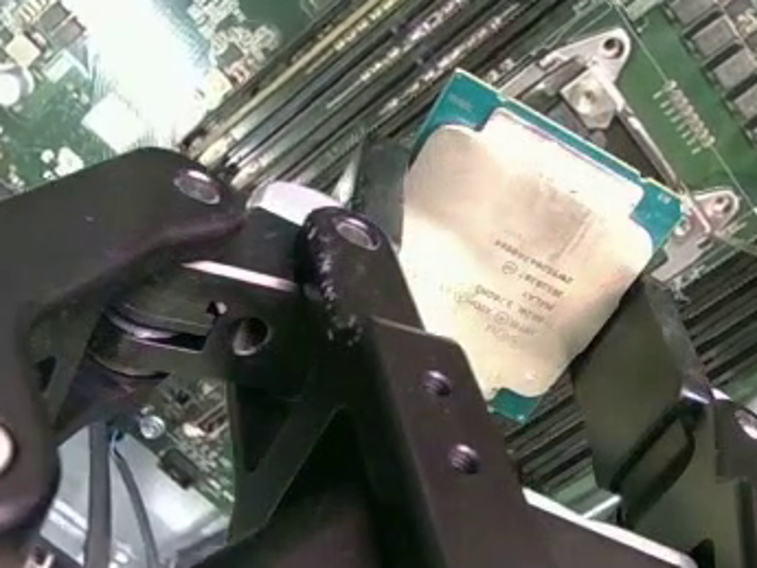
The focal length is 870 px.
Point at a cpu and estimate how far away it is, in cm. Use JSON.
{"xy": [529, 244], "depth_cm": 14.2}
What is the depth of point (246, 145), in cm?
23.3
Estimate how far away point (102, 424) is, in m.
0.255
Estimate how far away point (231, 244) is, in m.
0.106
